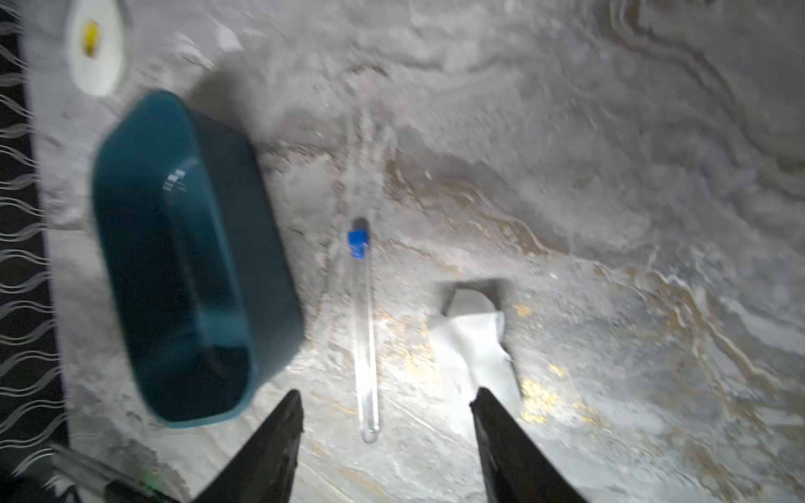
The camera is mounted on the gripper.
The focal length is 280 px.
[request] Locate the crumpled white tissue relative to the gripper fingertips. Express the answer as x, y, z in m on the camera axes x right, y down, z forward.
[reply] (0.053, 0.011, 0.087)
